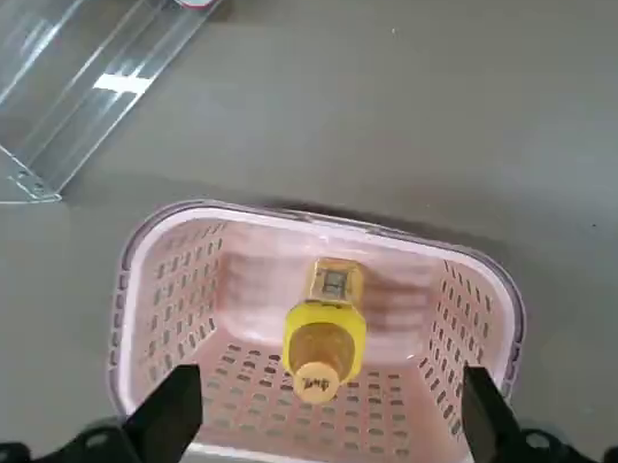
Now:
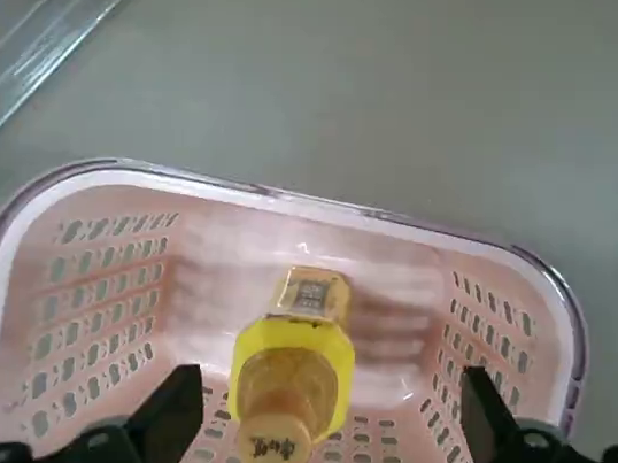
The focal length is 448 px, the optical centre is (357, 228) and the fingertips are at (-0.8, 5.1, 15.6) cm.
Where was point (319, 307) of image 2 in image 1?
[341, 292]
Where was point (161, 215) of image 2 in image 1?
[219, 224]
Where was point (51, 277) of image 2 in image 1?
[157, 276]
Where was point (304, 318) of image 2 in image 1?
[331, 302]
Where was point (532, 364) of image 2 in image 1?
[490, 332]
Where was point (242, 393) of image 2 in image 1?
[292, 351]
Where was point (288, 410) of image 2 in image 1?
[324, 362]
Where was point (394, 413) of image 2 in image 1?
[399, 368]
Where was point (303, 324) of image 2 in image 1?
[331, 307]
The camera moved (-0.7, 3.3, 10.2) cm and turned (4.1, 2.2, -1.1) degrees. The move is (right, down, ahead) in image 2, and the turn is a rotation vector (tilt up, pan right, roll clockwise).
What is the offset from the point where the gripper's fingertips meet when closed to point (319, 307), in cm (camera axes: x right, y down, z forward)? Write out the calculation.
Match in image 1: (341, 292)
Lens distortion: small
Without the rotation = (341, 292) rotated by (-4.1, -2.2, 1.1) degrees = (322, 325)
Disparity in y = 325 − 307 = 18 px
Pixels from centre = 325 − 228 = 97 px
Depth = (focal length × move down − pixels from centre × move ahead) / disparity = (448 × 3.3 − 97 × 10.2) / 18 = (1478.4 − 989.4) / 18 = 489 / 18 = 27.2 cm
Right of the camera = (x − centre x) × depth / focal length = (319 − 357) × 27.2 / 448 = -2.3 cm
Down from the camera = (y − centre y) × depth / focal length = (307 − 228) × 27.2 / 448 = 4.8 cm
Offset = (right, down, depth) − fingertips = (-2.3, 4.8, 27.2) − (-0.8, 5.1, 15.6) = (-1.5, -0.3, 11.6) cm
Would the fingertips close on that exact spot? no
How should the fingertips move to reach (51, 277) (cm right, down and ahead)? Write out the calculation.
Match in image 1: (157, 276)
Lens distortion: small
Without the rotation = (157, 276) rotated by (-4.1, -2.2, 1.1) degrees = (133, 306)
Disparity in x = 133 − 51 = 82 px
Pixels from centre = 133 − 357 = -224 px
Depth = (focal length × move right − pixels from centre × move ahead) / disparity = (448 × (-0.7) − (-224) × 10.2) / 82 = (-313.6 − (-2284.8)) / 82 = 1971.2 / 82 = 24.0 cm
Right of the camera ≈ -16.7 cm
Down from the camera ≈ 2.7 cm
Offset = (right, down, depth) − fingertips = (-16.7, 2.7, 24.0) − (-0.8, 5.1, 15.6) = (-15.9, -2.4, 8.4) cm
Would the fingertips close on that exact spot? no
